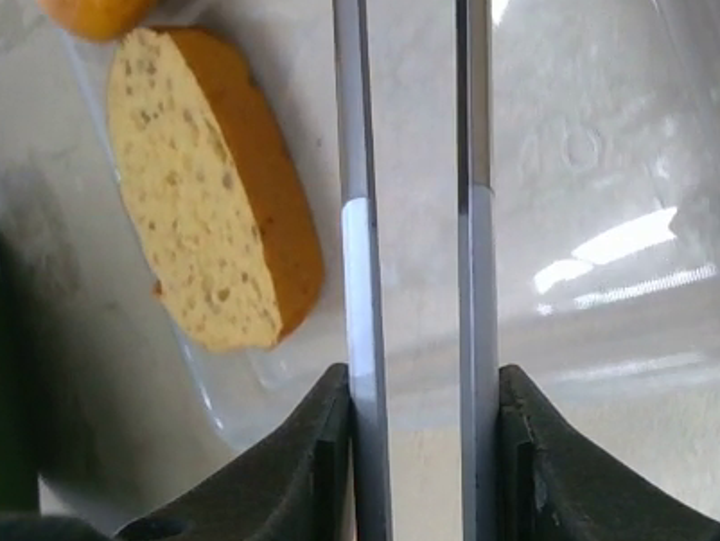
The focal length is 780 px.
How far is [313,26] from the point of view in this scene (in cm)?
23.9

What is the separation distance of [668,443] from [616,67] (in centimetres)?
9.2

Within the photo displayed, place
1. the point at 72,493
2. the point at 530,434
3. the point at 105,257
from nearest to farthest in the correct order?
the point at 530,434
the point at 105,257
the point at 72,493

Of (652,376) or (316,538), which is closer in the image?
(316,538)

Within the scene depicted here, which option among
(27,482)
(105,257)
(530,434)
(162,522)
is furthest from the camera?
(27,482)

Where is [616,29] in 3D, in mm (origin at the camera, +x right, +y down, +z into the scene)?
(57, -53, 167)

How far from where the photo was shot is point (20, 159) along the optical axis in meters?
0.44

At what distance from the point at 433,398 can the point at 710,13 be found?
149 mm

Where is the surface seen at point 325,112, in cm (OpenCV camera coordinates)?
(-1.0, -4.9, 24.5)

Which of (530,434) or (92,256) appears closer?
(530,434)

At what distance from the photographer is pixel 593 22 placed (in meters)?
0.17

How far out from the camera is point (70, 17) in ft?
0.84

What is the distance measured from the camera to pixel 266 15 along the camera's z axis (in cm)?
25.4

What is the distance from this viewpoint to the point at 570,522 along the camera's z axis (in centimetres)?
7.1

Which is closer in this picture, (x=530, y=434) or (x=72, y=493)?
(x=530, y=434)

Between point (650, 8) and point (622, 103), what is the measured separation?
0.02 metres

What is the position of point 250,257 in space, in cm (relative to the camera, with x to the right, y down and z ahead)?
(-3.4, -0.4, 25.4)

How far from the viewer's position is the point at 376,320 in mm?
121

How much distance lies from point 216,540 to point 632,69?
5.47 inches

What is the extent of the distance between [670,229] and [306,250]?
0.404ft

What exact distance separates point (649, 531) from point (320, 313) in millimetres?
212

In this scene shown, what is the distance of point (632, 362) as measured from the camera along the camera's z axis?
0.19 metres

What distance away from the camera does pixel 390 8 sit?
21.4 centimetres
